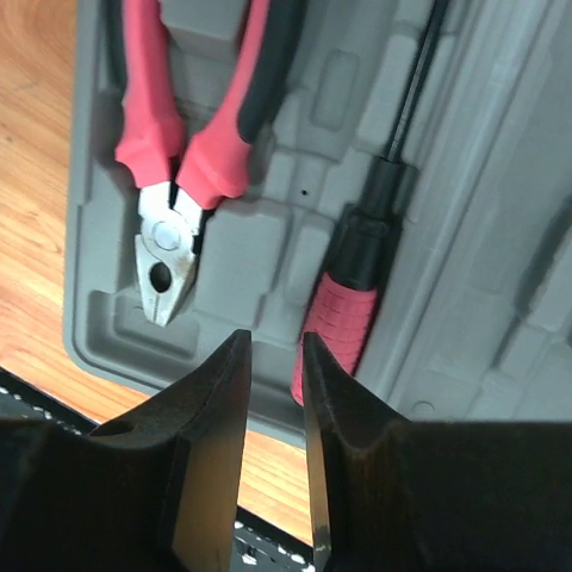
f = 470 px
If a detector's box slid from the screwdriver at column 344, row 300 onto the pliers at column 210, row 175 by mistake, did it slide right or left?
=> Left.
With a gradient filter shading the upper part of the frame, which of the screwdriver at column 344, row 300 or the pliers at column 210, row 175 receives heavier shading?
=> The pliers.
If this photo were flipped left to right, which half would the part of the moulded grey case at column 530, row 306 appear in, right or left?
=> Left.
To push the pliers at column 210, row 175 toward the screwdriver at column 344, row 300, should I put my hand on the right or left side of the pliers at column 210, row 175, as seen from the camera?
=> Left.
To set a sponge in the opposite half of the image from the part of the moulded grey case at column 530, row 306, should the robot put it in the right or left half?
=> Left.
